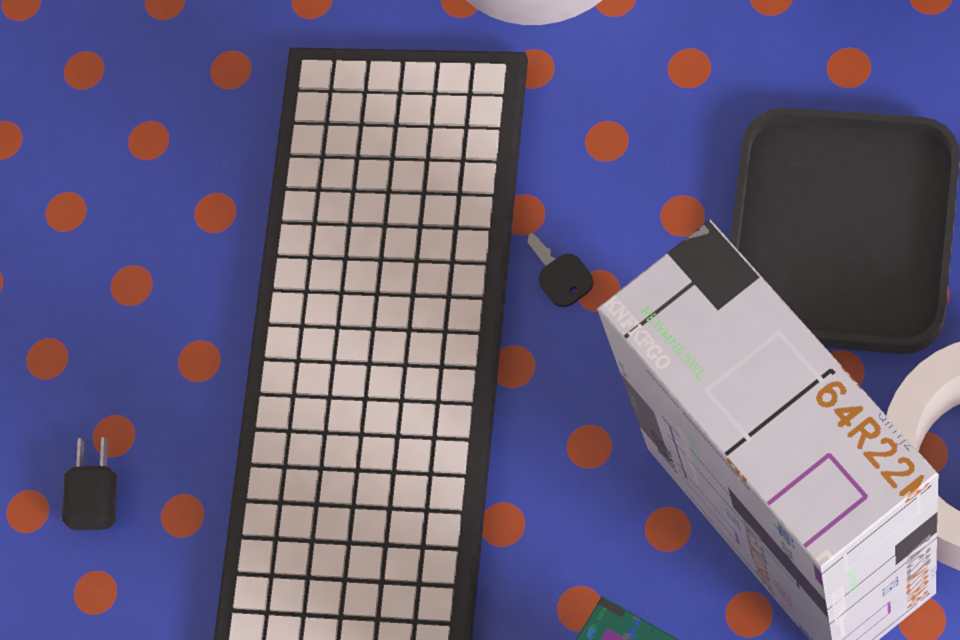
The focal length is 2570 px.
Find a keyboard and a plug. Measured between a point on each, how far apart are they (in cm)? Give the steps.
Keyboard: at (375, 348), depth ~ 132.8 cm
Plug: at (90, 493), depth ~ 132.5 cm
Offset in the image plane ~ 16.4 cm
Depth offset = 132.8 - 132.5 = 0.3 cm
Straight-line distance = sqrt(offset in the image plane**2 + depth offset**2) = sqrt(16.4**2 + 0.3**2) = 16.4 cm
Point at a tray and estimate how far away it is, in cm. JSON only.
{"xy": [851, 222], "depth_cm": 132.3}
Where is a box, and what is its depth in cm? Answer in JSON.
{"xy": [775, 441], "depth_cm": 106.7}
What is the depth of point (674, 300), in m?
1.094
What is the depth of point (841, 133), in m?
1.340
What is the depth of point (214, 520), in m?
1.330
